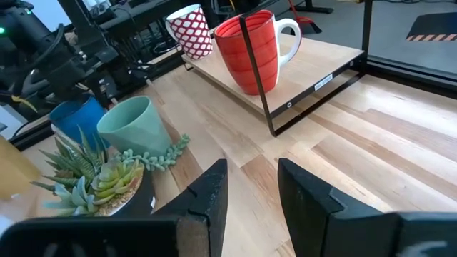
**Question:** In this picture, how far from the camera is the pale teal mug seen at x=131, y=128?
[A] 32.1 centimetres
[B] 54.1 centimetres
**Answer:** A

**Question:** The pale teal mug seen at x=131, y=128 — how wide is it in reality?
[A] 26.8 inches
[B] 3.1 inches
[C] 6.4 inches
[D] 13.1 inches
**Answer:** B

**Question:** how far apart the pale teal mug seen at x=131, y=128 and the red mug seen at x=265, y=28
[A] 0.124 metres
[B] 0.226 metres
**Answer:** B

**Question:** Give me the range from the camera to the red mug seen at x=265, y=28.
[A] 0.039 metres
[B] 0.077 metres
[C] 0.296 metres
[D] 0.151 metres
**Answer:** C

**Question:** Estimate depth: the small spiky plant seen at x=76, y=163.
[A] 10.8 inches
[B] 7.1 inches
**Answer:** A

